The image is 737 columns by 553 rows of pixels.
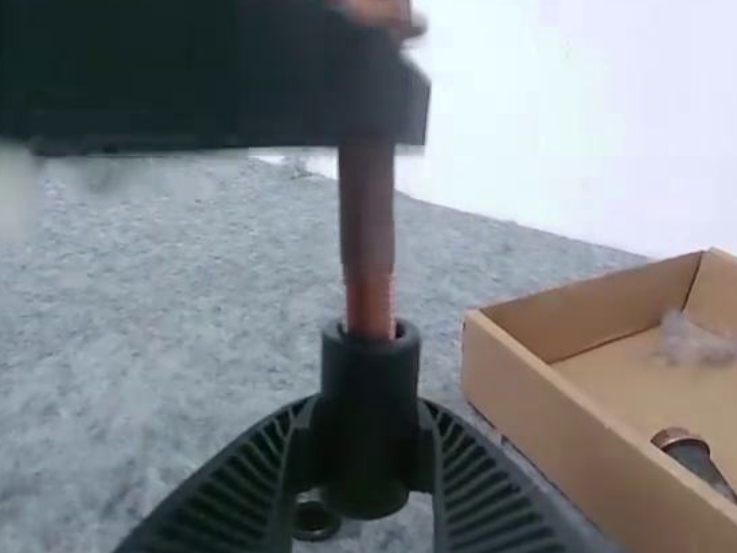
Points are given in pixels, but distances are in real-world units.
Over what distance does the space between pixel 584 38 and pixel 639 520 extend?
1.097ft

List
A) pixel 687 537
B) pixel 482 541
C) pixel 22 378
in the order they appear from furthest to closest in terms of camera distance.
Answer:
pixel 22 378 > pixel 687 537 > pixel 482 541

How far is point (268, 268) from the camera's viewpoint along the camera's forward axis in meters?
0.403

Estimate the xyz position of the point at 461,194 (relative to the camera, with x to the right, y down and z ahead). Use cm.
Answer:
(7.9, -7.0, 51.5)

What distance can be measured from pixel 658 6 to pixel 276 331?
12.33 inches

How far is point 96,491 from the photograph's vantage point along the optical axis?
0.744ft

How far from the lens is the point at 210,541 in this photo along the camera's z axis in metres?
0.086

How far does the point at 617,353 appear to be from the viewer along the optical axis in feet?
1.035

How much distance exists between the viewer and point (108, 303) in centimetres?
35.9

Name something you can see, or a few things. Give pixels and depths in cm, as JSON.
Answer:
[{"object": "black sleeve", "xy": [369, 380], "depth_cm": 11.1}]

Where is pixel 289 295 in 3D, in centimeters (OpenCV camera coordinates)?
(-4.8, 1.1, 37.1)

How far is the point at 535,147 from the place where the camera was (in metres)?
0.465

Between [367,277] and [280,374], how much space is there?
0.198 metres

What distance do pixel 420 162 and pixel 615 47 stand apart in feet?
0.580

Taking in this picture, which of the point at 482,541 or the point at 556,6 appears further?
the point at 556,6

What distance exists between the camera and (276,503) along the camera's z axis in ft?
0.312

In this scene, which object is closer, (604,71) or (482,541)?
(482,541)

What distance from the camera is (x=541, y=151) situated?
46.4cm
